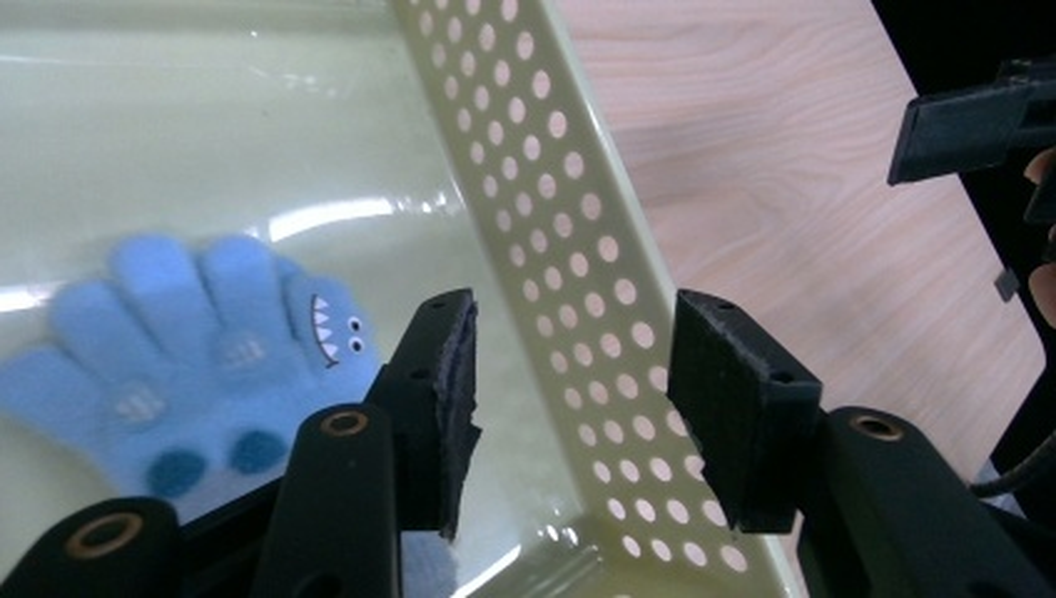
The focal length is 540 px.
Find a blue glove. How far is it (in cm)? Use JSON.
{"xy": [210, 345], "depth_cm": 15.6}
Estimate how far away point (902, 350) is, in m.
0.385
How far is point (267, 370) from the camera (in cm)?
16.0
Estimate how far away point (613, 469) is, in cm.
20.1
